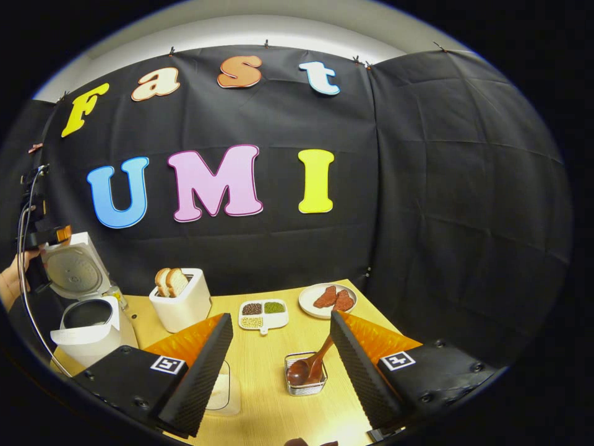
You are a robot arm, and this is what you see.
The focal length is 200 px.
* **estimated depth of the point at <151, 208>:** 24.9 inches.
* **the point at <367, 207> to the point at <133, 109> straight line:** 48.5 inches.
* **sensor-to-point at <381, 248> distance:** 38.6 inches.
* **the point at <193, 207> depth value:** 27.2 inches.
